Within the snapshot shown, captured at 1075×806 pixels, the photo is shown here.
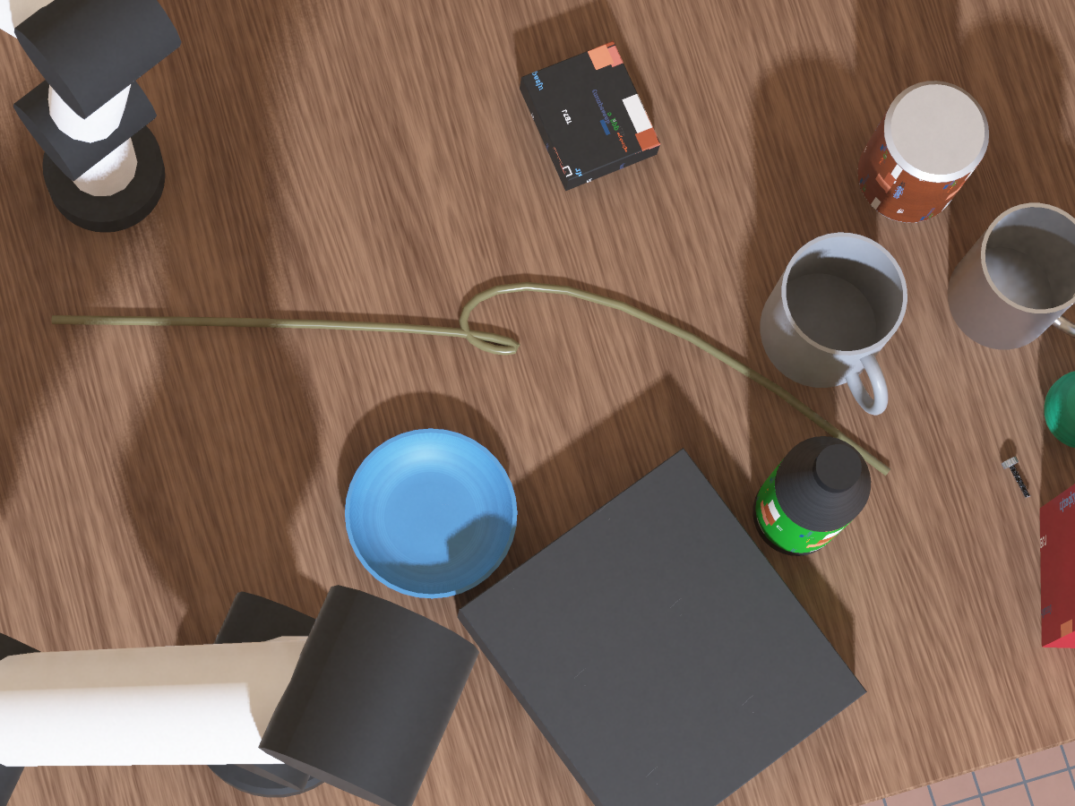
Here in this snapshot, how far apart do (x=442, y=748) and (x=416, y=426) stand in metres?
0.229

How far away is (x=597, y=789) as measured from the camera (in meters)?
1.803

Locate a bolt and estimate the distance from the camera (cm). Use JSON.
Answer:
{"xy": [1016, 475], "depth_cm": 190.7}

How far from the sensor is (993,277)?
6.366 feet

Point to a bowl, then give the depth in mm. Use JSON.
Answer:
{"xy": [431, 513], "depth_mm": 1877}

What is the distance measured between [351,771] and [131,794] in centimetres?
42.4

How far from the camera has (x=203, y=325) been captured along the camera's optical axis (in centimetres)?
189.6

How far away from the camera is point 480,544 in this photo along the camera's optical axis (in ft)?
6.144

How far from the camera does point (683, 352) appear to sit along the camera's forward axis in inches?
75.51

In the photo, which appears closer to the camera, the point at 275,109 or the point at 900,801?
the point at 275,109

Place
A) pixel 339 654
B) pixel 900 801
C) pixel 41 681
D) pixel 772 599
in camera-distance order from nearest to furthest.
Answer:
pixel 339 654
pixel 41 681
pixel 772 599
pixel 900 801

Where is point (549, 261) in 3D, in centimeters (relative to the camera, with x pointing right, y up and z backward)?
(0.9, 10.2, -192.6)

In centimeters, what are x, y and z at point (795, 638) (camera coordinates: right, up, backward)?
(17.7, -16.2, -183.3)

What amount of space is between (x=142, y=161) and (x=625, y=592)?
45.8 cm

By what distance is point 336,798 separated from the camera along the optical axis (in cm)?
183.5

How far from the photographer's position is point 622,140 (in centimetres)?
192.0

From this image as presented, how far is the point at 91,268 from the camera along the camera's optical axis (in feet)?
6.245

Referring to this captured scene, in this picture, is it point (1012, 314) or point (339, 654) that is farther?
point (1012, 314)

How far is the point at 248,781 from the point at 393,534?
0.664 feet
